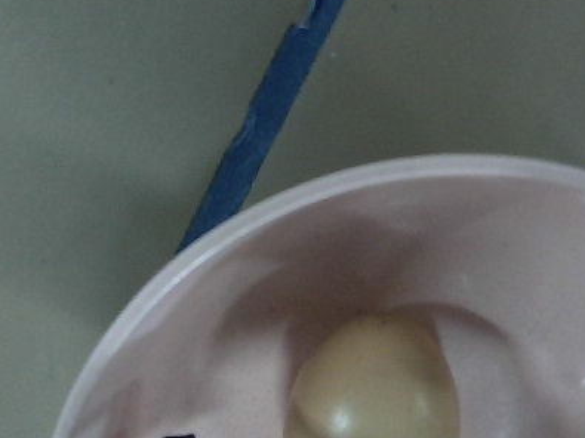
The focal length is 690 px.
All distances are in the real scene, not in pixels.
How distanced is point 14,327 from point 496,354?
5.11 inches

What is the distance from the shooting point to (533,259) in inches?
6.31

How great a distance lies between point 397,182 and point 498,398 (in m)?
0.071

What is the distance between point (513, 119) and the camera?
17.6 cm

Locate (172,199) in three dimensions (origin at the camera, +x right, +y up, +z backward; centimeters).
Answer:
(-3.2, 0.5, -18.5)

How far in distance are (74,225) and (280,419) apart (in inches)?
2.96

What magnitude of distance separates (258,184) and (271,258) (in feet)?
0.090

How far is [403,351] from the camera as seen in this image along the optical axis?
0.523ft

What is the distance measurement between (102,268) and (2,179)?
35 mm

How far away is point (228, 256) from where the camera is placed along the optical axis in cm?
15.6

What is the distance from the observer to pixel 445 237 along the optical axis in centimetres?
16.3

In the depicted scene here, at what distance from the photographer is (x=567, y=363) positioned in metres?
0.173

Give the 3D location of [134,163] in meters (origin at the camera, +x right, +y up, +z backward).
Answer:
(-0.041, 0.015, -0.184)

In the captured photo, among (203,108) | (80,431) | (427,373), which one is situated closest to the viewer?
(80,431)

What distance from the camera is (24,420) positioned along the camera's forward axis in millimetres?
197

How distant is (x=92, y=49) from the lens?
179 millimetres

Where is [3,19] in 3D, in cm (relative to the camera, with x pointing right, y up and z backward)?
(-7.3, 5.1, -17.9)

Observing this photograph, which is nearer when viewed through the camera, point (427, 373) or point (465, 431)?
point (427, 373)

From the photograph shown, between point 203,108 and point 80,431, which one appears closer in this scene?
point 80,431

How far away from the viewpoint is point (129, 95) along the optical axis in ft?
0.592

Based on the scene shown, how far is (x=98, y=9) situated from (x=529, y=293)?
0.428 ft

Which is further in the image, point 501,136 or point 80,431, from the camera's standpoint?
point 501,136

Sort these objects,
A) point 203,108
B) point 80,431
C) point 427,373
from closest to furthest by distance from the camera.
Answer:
point 80,431, point 427,373, point 203,108
